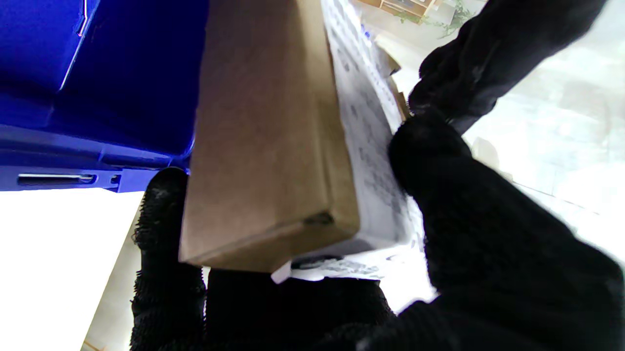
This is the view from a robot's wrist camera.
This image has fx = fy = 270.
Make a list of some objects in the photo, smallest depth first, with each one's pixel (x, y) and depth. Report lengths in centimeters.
- blue plastic bin: [103, 94], 24.0 cm
- green plant: [462, 14], 70.5 cm

